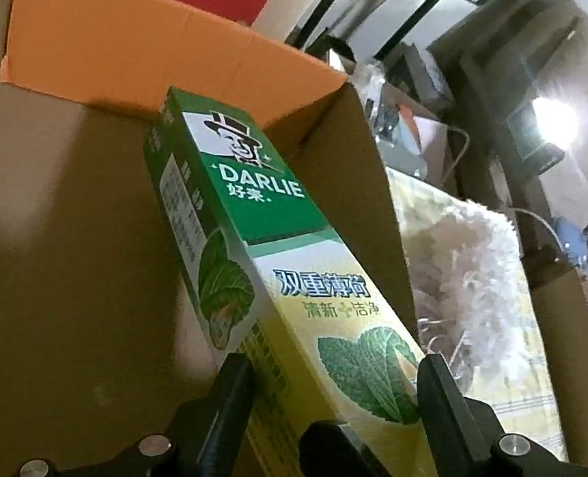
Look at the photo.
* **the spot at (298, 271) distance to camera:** 14.0cm
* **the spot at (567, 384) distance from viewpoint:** 39.5cm
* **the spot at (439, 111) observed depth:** 94.2cm
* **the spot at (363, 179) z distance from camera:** 24.6cm
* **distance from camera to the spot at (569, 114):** 86.6cm
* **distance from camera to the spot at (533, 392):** 36.4cm
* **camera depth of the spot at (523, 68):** 88.7cm
